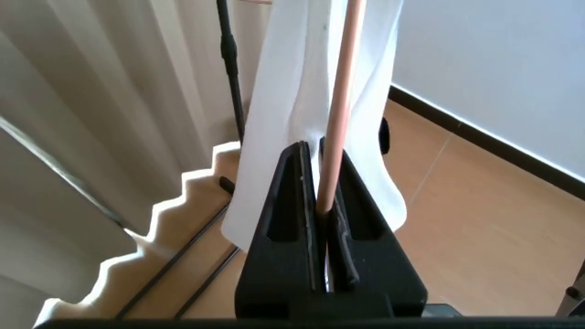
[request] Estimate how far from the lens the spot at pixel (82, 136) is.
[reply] About 0.7 metres from the camera.
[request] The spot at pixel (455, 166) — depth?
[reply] 1.4 metres or so.
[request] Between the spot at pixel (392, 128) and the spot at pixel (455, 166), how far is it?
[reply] Roughly 0.4 metres.
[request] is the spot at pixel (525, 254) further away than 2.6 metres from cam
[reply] no
